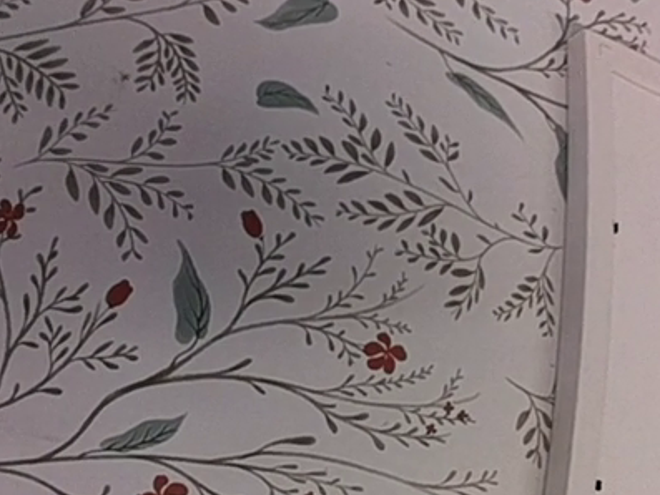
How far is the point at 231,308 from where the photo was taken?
0.185 meters

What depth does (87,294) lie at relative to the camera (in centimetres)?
17.4

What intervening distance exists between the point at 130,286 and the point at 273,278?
48mm

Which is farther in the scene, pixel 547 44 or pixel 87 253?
pixel 547 44

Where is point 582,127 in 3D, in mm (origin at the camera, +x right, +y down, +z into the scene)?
(106, -53, 221)

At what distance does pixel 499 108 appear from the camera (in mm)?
223

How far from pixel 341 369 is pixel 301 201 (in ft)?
0.194

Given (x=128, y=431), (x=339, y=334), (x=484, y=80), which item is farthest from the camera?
(x=484, y=80)

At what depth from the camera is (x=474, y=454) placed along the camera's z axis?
0.644ft

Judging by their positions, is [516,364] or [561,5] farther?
[561,5]

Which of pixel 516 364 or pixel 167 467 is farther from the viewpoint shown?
pixel 516 364

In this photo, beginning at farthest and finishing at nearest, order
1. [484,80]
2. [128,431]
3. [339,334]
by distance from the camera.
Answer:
[484,80] > [339,334] > [128,431]

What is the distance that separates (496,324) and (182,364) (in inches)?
4.54

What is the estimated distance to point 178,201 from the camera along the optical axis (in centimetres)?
18.6

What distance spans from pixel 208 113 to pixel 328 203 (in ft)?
0.174

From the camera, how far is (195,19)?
0.649 feet

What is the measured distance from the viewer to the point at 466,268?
207mm

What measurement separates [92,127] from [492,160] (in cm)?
15.1

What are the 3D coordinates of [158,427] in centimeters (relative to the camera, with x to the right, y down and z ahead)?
(-5.6, 5.7, 17.2)

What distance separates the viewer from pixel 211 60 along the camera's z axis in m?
0.197

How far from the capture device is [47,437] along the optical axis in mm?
163

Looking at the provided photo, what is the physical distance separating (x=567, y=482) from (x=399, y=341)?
90 millimetres

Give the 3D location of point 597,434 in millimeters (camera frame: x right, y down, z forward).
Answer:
(108, 76, 204)
